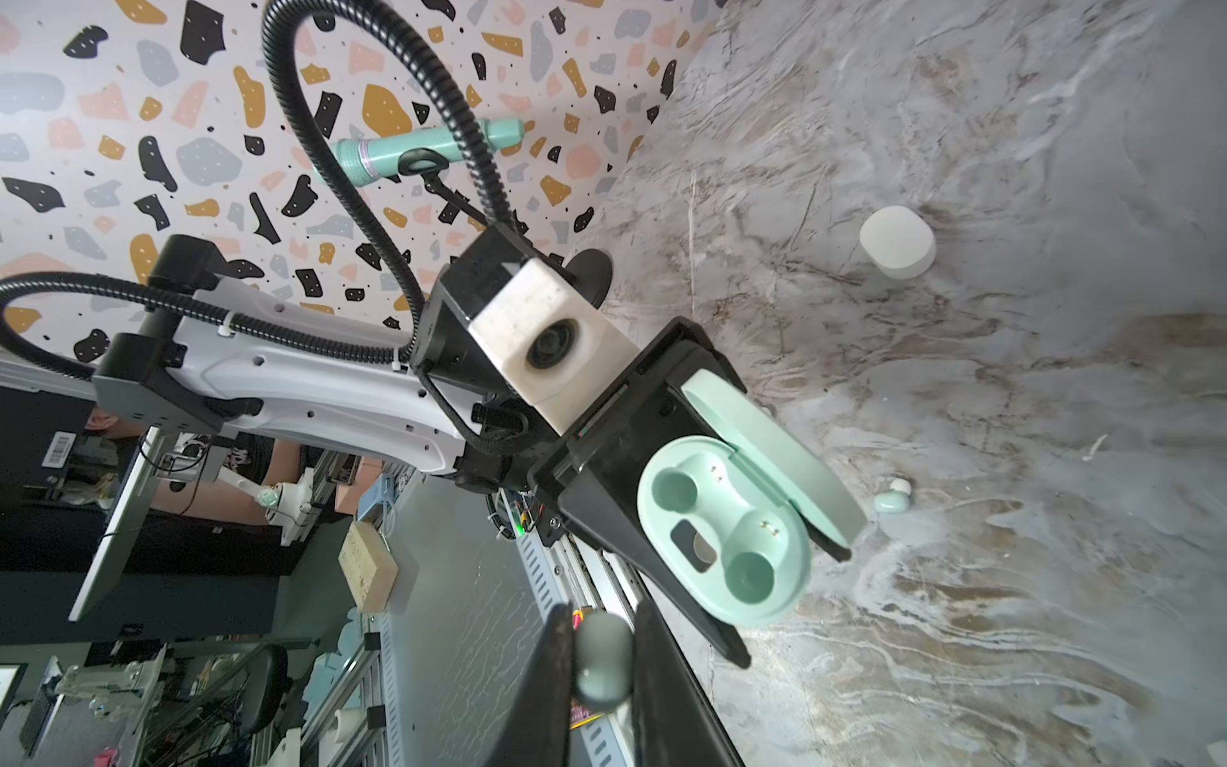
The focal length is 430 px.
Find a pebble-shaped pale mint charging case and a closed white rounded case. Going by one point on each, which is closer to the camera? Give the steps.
Pebble-shaped pale mint charging case: at (727, 531), depth ≈ 13.2 cm
Closed white rounded case: at (898, 240), depth ≈ 34.0 cm
Compare the depths: 13.2 < 34.0
Answer: pebble-shaped pale mint charging case
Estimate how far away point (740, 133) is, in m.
0.530
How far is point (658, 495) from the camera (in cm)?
14.6
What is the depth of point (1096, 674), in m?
0.227
